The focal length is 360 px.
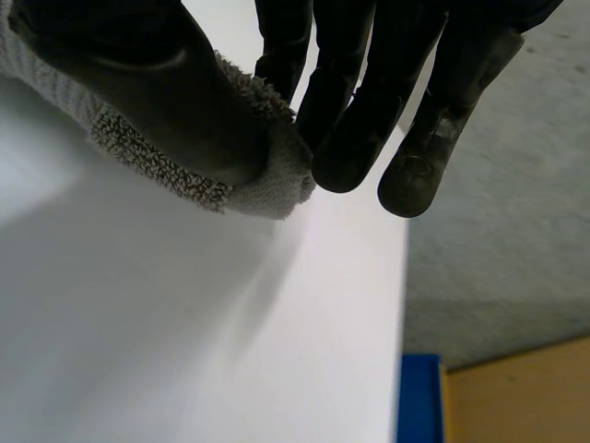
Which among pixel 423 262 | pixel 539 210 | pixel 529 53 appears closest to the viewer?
pixel 529 53

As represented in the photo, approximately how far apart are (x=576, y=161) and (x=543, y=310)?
1.095ft

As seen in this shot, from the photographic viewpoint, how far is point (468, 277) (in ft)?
2.507

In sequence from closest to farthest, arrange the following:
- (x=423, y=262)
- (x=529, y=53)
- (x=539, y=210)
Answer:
1. (x=529, y=53)
2. (x=539, y=210)
3. (x=423, y=262)

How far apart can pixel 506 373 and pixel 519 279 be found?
0.769ft

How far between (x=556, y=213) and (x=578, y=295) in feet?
0.645

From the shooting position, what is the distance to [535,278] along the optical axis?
711 millimetres

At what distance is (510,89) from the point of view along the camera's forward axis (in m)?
0.554

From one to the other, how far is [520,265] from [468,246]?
0.102 meters

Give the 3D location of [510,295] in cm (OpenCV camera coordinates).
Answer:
(45.6, 16.1, 75.2)

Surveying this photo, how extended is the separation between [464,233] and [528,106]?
254 millimetres

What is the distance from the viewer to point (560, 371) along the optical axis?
2.357ft

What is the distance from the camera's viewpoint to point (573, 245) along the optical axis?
64.8 centimetres

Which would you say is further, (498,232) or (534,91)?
(498,232)

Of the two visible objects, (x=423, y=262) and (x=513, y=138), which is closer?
(x=513, y=138)

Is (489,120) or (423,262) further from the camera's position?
(423,262)

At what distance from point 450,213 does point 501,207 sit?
88 millimetres

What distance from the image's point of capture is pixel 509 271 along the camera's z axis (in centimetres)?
72.2

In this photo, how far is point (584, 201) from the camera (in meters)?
0.603

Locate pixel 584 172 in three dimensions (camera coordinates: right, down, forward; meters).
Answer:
(0.472, -0.075, 0.579)

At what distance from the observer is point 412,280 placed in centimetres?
82.1

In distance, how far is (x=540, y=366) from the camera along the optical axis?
0.751m

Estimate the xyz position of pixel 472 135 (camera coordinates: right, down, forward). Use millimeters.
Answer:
(304, -140, 608)
